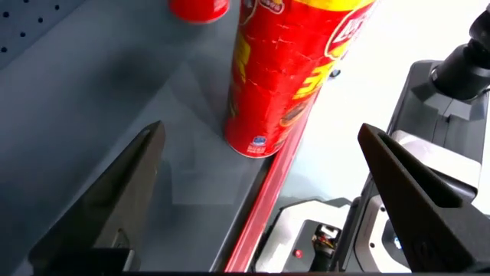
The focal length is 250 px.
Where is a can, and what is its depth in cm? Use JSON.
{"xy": [200, 11], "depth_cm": 31.1}
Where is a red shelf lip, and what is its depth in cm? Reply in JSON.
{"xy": [237, 265], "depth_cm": 21.6}
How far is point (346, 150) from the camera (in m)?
1.338
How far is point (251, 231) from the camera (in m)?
0.229
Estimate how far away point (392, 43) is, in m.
1.697
